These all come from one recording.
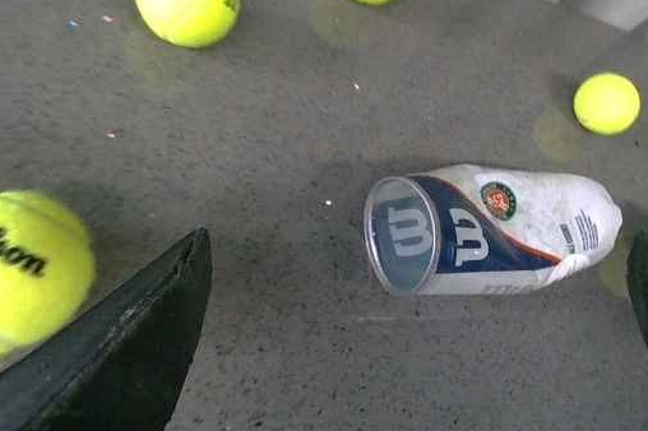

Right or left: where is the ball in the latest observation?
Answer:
left
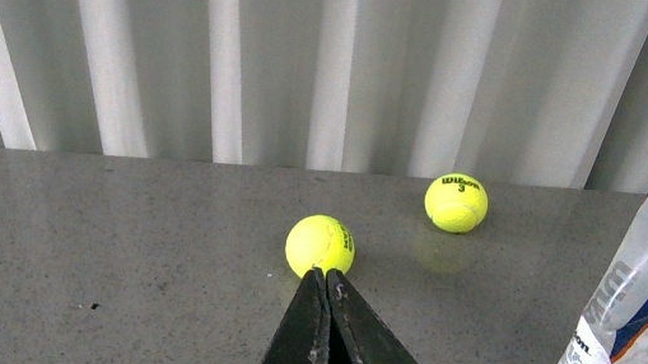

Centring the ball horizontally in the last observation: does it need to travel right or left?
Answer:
left
